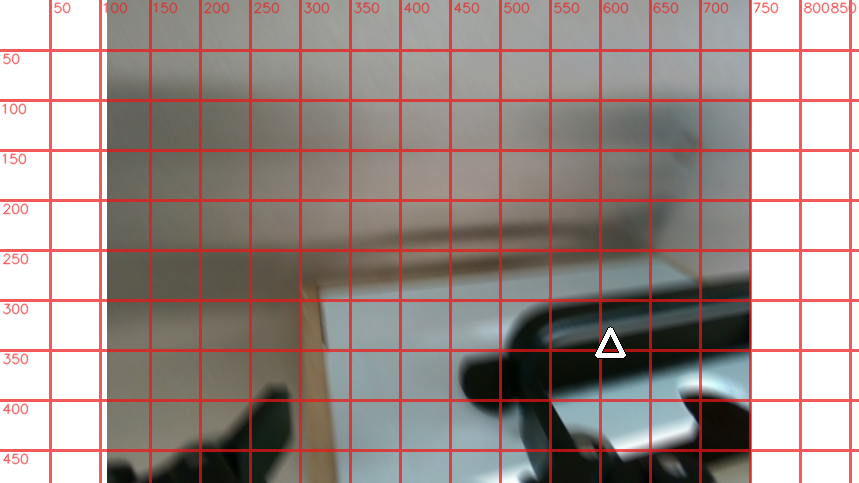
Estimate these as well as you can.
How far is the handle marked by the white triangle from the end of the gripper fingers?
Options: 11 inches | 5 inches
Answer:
5 inches
